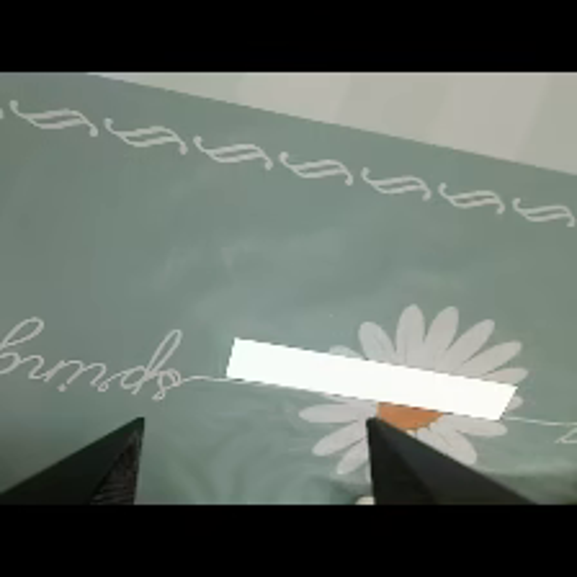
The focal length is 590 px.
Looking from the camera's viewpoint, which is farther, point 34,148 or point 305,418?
point 305,418

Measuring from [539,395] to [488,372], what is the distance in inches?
1.53

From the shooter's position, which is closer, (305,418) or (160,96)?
(160,96)

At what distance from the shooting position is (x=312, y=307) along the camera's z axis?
0.282 metres

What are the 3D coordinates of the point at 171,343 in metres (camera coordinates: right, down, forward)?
(-0.038, 0.011, 0.284)

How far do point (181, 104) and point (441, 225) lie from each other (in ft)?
0.413

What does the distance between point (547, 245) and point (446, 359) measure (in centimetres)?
7.3

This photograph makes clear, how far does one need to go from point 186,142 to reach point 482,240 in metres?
0.142

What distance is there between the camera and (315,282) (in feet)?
0.901

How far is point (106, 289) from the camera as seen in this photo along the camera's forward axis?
0.264 meters

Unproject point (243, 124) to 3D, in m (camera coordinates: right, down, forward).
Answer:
(-0.003, -0.078, 0.234)

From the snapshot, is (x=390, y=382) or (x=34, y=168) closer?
(x=34, y=168)

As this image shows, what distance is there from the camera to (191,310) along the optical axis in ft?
0.902

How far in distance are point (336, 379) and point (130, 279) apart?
119 mm

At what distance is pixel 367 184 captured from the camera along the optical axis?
252mm

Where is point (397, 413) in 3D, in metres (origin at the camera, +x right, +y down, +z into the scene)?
(0.081, 0.051, 0.326)

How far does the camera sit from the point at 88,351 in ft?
0.922

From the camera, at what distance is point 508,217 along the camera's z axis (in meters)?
0.268

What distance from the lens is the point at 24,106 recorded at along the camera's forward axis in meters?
0.222

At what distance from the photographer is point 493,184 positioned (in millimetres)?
258

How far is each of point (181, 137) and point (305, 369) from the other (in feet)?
0.430
